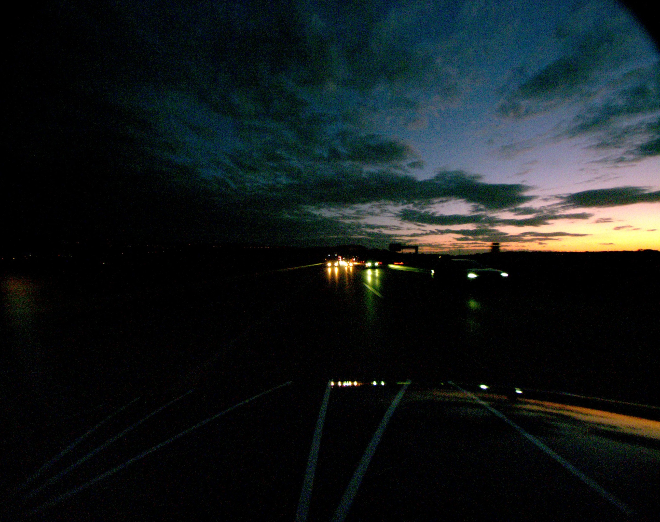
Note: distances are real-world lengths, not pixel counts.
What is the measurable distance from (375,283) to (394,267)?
24.0 meters

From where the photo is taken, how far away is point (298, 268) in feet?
132

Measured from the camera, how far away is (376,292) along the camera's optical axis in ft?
38.6

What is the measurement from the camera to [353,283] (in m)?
16.5

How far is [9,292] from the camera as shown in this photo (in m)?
19.4

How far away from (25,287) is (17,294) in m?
1.76

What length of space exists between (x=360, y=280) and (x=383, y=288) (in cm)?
569

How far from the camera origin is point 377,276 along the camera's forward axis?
2316 cm

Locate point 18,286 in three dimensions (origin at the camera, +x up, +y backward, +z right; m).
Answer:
(-2.11, -20.98, -28.33)

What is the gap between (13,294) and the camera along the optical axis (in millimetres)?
19336

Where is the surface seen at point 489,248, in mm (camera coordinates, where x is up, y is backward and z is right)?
(2827, -44295, 30255)

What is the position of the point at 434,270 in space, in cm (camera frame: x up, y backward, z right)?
(-43, -1480, 659)

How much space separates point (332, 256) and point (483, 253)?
35.7 m

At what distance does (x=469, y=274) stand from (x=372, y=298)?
6904 mm

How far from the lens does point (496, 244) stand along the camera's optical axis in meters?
43.9

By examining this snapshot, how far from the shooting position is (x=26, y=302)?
16197mm

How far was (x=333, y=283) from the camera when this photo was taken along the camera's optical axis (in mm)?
16864
